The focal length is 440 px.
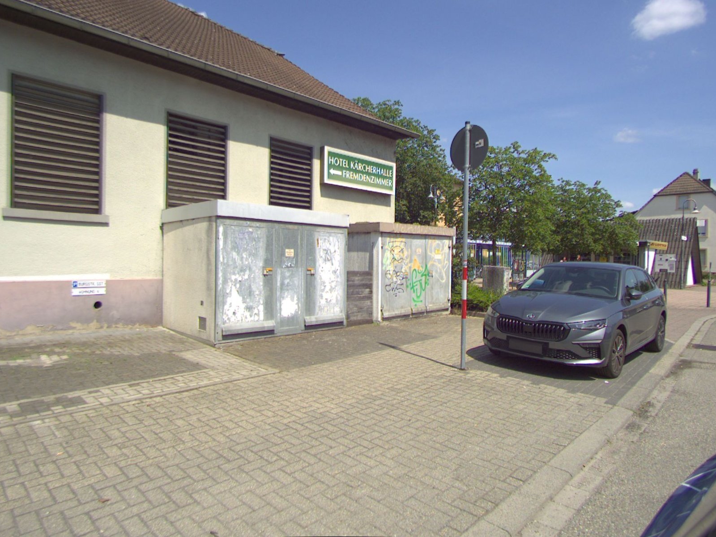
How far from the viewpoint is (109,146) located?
7716 mm

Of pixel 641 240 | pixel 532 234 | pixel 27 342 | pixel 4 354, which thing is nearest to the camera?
pixel 4 354

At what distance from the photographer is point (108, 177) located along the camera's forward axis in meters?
7.72

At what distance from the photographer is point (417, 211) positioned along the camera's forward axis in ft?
76.5

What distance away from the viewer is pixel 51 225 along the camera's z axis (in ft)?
23.4

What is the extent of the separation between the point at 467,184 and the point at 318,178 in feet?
32.8

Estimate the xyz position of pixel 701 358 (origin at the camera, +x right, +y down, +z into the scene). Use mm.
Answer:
(5539, 1394, 7444)

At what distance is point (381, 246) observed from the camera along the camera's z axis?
963 centimetres

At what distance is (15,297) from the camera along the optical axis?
6.77m

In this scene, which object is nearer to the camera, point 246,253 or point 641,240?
point 246,253

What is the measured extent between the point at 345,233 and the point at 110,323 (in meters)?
4.62

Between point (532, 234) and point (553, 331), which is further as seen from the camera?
point (532, 234)

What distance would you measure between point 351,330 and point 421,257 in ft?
9.82

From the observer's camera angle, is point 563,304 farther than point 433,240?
No

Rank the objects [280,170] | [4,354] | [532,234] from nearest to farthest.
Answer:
[4,354] < [280,170] < [532,234]

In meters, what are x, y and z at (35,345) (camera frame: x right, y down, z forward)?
(-4.71, 1.09, 6.30)

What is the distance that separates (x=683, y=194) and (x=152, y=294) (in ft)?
189

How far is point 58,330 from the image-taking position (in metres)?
7.18

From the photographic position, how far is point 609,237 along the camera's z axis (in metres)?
23.5

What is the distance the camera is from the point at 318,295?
27.6ft

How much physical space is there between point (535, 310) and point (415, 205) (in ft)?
55.3

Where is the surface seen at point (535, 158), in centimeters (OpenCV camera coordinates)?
(763, -456, 1941)

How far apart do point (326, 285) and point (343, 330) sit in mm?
891
